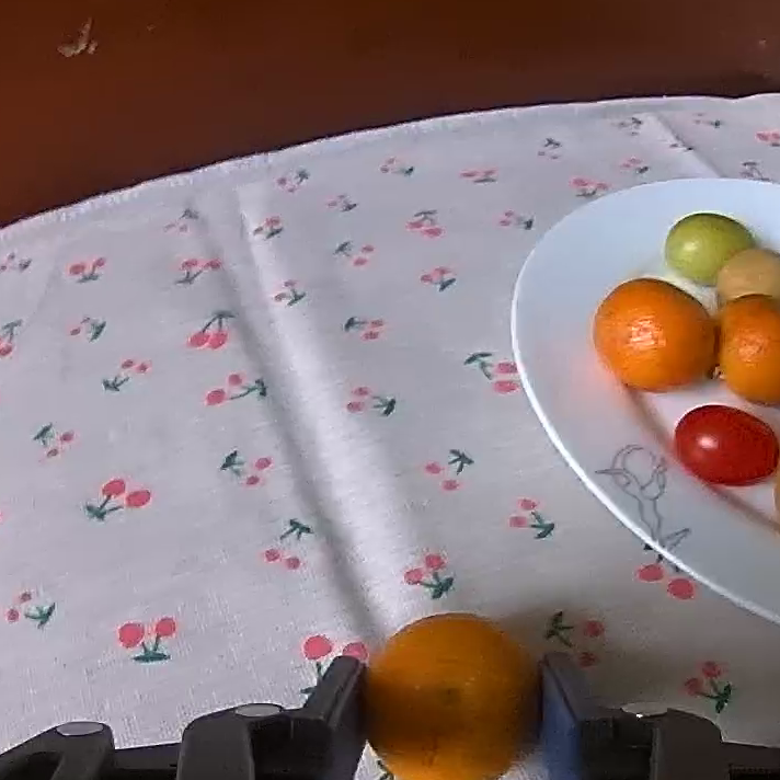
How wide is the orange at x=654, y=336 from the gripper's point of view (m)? 0.034
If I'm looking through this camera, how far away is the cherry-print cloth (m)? 0.214
